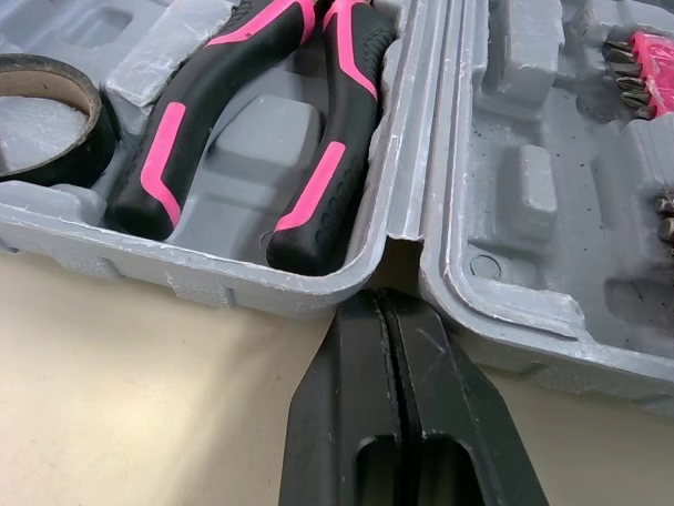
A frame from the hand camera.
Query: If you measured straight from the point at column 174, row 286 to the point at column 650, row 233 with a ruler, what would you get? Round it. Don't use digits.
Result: Eleven centimetres
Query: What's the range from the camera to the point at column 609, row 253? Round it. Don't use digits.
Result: Eleven centimetres
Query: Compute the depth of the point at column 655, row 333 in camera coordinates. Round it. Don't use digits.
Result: Ten centimetres
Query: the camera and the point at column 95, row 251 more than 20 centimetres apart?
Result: No
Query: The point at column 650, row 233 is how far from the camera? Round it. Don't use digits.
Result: Eleven centimetres
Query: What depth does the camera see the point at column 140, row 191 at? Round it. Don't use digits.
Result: Nine centimetres
